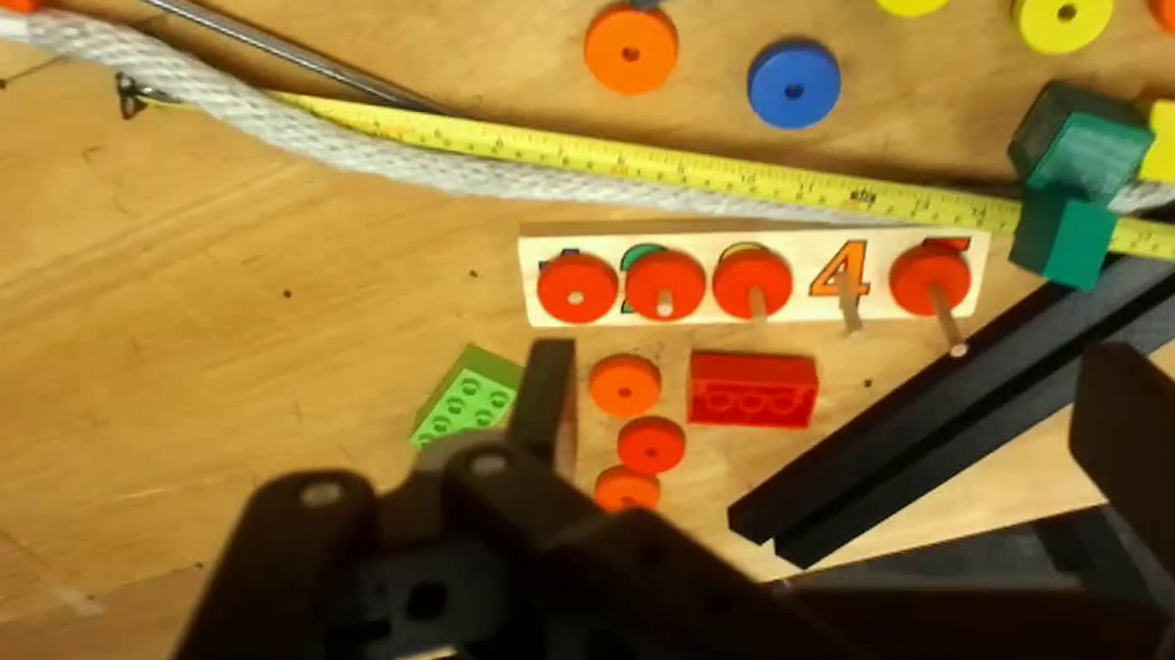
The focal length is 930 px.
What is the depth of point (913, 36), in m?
0.380
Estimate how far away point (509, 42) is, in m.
0.380
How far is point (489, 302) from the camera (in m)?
0.456
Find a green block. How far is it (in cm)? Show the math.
Pixel: (1083, 137)
Edge pixels: (1066, 187), (1098, 95)
Apparent size = sqrt((1098 - 1066)^2 + (187 - 95)^2) = 97 px
Actual size: about 3.9 cm
Distance = focal length * actual size / apparent size = 930 * 3.9 / 97 = 37.4 cm
